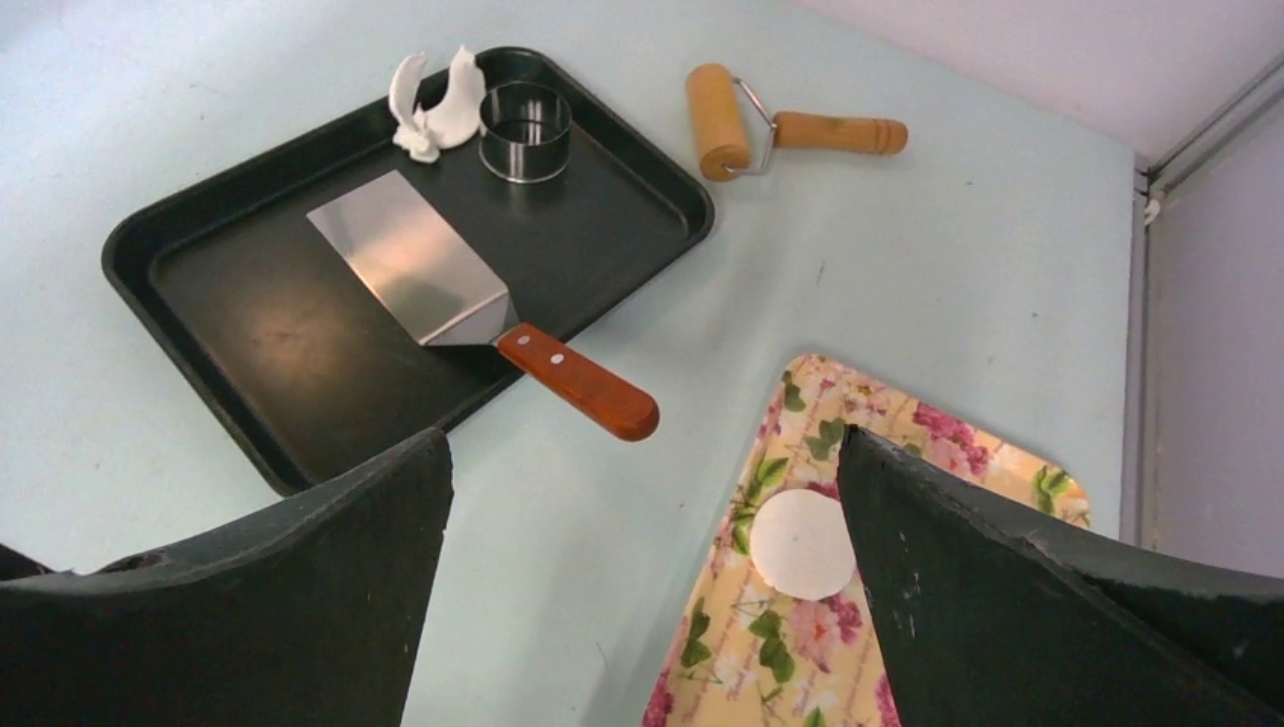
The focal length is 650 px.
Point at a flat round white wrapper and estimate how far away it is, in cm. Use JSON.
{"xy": [800, 546], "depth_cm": 38.1}
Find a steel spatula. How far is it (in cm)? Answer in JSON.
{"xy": [409, 250], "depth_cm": 44.7}
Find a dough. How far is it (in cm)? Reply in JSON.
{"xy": [461, 115], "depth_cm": 50.0}
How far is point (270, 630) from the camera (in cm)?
7.7
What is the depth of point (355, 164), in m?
0.476
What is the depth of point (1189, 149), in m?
0.610
